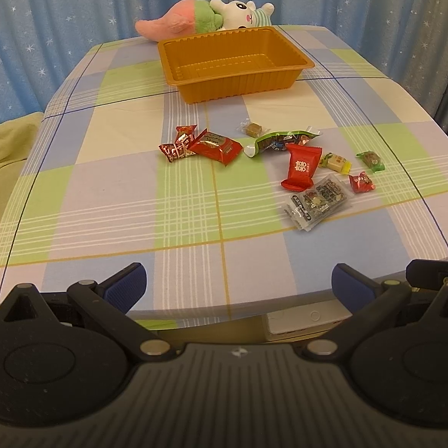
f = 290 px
| the red packet at pixel (219, 148) aperture needed | 0.035 m |
| max dimension of the red packet at pixel (219, 148) | 0.064 m |
| farther from lens, the orange tray or the green packet at pixel (277, 141) | the orange tray |
